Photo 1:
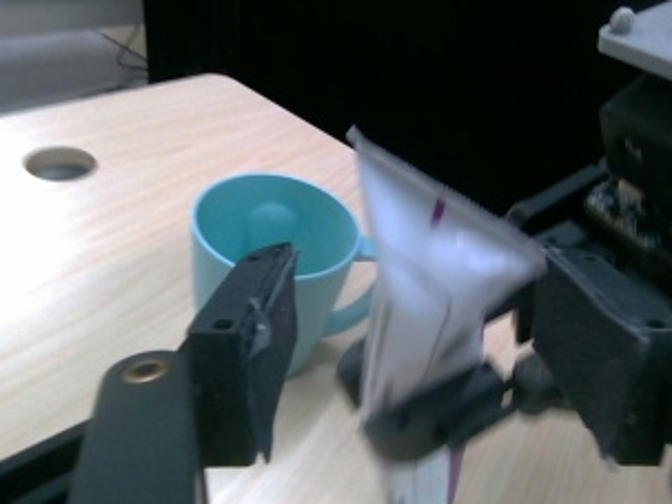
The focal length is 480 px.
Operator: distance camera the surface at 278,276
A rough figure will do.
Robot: 94 millimetres
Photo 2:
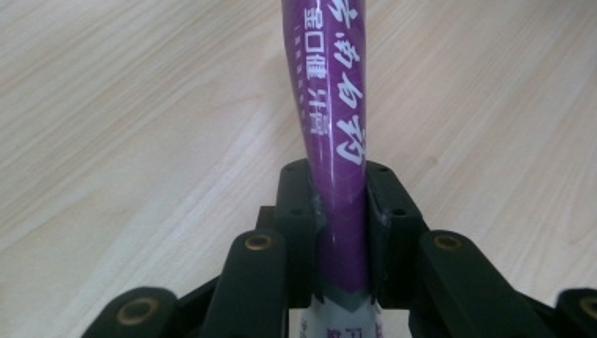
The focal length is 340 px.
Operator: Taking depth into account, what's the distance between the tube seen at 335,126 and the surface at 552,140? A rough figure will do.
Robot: 169 millimetres
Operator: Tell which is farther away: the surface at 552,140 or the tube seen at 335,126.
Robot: The surface at 552,140
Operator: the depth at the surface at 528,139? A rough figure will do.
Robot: 185 millimetres
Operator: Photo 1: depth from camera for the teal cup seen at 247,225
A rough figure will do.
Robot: 301 millimetres
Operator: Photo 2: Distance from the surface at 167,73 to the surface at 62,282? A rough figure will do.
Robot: 104 millimetres
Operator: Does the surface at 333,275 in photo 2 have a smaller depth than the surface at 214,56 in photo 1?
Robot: Yep
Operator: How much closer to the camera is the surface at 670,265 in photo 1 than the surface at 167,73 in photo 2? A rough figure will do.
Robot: 36 millimetres
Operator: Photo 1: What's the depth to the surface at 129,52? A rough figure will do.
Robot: 1857 millimetres
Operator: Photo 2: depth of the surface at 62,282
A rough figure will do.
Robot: 142 millimetres
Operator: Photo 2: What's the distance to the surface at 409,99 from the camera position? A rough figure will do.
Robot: 182 millimetres
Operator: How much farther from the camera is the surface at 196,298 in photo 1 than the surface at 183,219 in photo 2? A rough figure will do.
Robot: 115 millimetres
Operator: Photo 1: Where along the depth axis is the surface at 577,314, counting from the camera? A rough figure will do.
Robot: 82 millimetres
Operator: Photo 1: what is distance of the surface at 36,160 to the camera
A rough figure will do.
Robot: 411 millimetres
